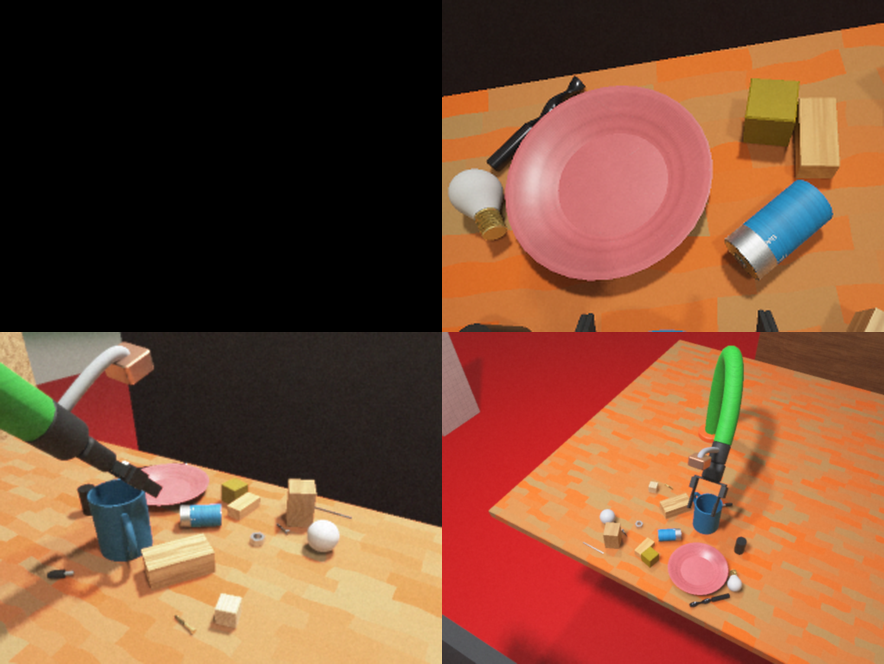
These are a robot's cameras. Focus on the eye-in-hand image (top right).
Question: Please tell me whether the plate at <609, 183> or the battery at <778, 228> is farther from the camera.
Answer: the plate

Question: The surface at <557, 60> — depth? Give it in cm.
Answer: 78.0 cm

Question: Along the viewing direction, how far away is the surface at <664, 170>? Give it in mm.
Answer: 263 mm

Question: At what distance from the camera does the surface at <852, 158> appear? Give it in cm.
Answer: 24.4 cm

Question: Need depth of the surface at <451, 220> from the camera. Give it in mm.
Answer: 281 mm

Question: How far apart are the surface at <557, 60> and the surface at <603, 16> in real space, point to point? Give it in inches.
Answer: 5.9 in

